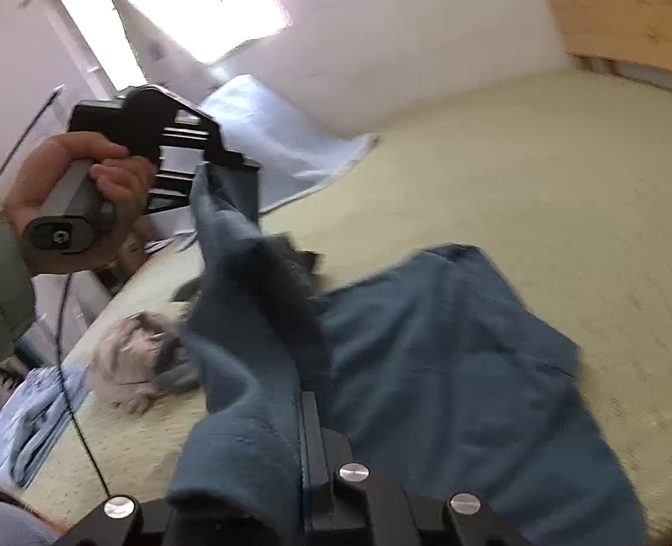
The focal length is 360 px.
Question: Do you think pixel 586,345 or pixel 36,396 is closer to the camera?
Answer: pixel 586,345

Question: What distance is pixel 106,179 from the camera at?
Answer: 17.5 centimetres

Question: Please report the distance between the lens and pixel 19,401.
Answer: 54.8 centimetres

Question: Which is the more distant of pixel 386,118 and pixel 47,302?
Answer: pixel 386,118

